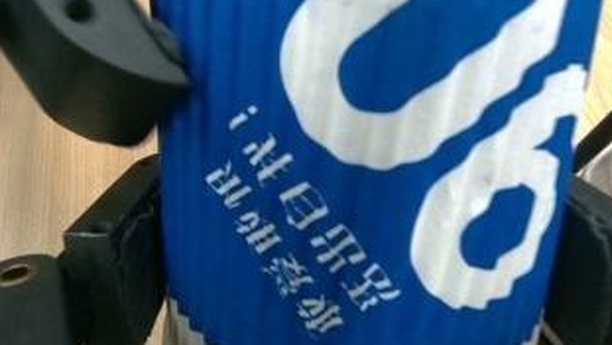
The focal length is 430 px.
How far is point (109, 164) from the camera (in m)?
0.20
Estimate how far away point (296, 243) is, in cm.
5.2
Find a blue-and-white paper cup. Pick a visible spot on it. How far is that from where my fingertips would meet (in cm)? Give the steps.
Where the fingertips would meet: at (336, 172), depth ≈ 11.2 cm
Blue-and-white paper cup: at (359, 131), depth ≈ 4.6 cm
Ahead = object depth − fingertip depth = 4.6 − 11.2 = -6.6 cm
Right of the fingertips ≈ -0.3 cm
Down from the fingertips ≈ -0.8 cm
Distance = √(ahead² + right² + down²) = √((-6.6)² + (-0.3)² + (-0.8)²) = 6.7 cm
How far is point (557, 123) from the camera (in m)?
0.05
